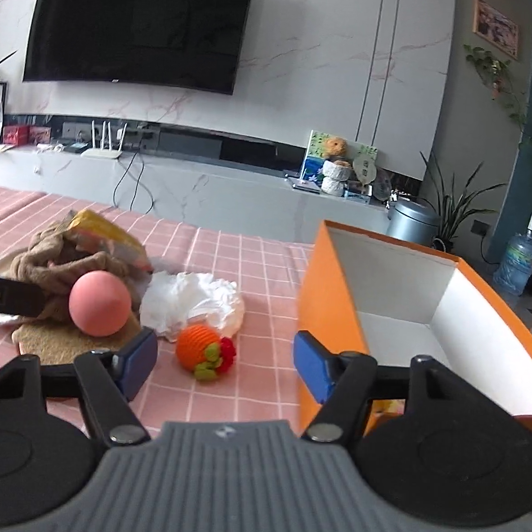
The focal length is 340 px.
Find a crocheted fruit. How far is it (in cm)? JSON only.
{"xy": [206, 354], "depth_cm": 27.4}
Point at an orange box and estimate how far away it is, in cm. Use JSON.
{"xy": [391, 299], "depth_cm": 41.7}
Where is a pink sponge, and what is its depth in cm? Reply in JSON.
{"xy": [98, 303], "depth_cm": 24.4}
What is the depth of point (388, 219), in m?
1.59
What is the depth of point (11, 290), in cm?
13.8
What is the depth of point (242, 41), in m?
1.40
